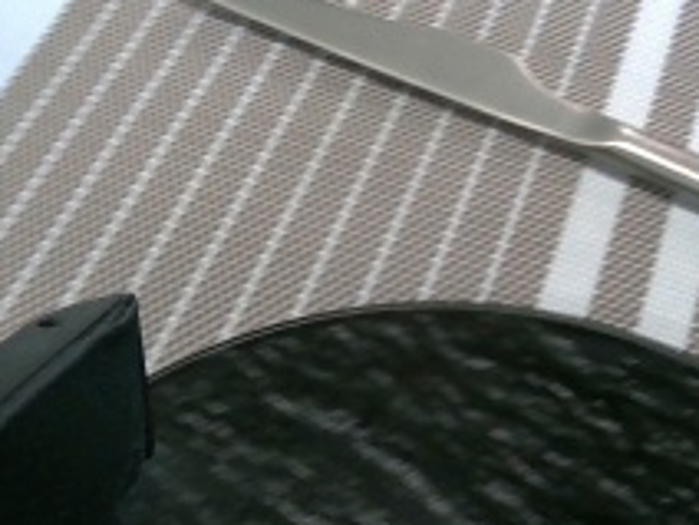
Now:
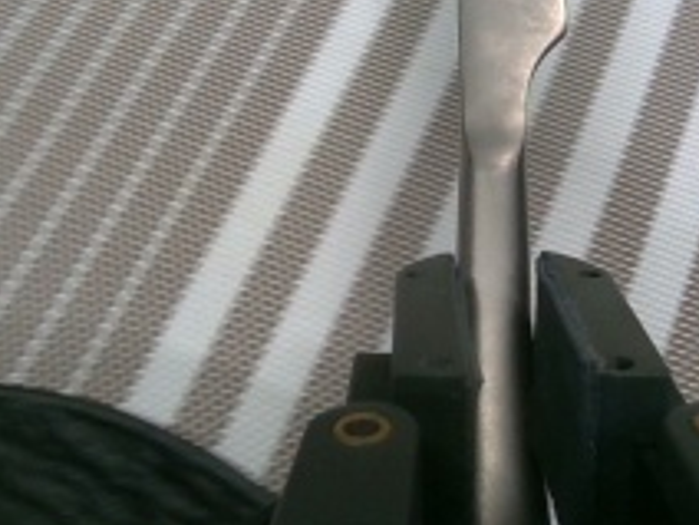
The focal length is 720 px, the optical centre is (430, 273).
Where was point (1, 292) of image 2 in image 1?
[381, 244]
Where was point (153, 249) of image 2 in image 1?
[519, 202]
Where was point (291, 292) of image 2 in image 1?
[660, 235]
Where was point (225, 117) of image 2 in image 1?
[560, 88]
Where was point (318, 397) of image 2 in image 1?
out of view
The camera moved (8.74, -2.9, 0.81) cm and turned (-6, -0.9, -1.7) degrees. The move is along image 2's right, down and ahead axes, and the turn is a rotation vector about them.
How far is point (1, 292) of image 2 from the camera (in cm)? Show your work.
Same point in image 1: (381, 244)
Lens distortion: small
With the camera's turn undone = (381, 244) rotated by (6, 0.9, 1.7) degrees = (394, 167)
Parallax in x = 394 - 1 = 393 px
Pixels from centre = 394 - 430 = -36 px
Depth = (focal length * move right - pixels from centre * move ahead) / parallax = (720 * 8.74 - (-36) * 0.81) / 393 = (6292.8 - (-29.16)) / 393 = 6321.96 / 393 = 16.1 cm
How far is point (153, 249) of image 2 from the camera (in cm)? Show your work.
Same point in image 1: (519, 202)
Lens distortion: small
With the camera's turn undone = (519, 202) rotated by (6, 0.9, 1.7) degrees = (535, 127)
Parallax in x = 535 - 153 = 382 px
Pixels from centre = 535 - 430 = 105 px
Depth = (focal length * move right - pixels from centre * move ahead) / parallax = (720 * 8.74 - 105 * 0.81) / 382 = (6292.8 - 85.05) / 382 = 6207.75 / 382 = 16.3 cm
